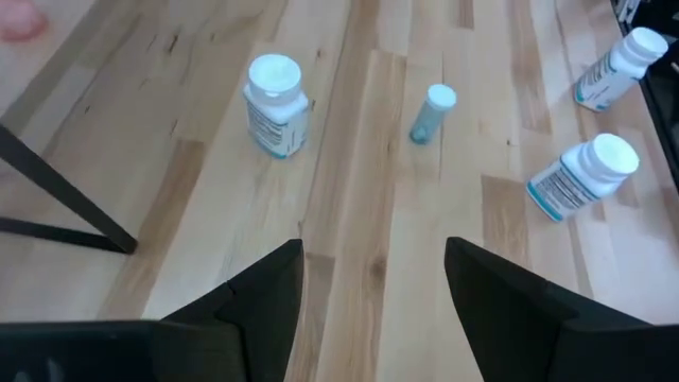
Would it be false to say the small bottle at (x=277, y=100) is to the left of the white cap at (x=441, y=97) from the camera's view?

no

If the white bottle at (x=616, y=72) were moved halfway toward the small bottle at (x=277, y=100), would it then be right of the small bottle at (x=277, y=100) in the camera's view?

yes

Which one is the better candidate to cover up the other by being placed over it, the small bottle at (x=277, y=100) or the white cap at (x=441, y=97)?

the small bottle

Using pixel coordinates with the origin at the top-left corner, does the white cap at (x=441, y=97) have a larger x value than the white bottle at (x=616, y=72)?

no

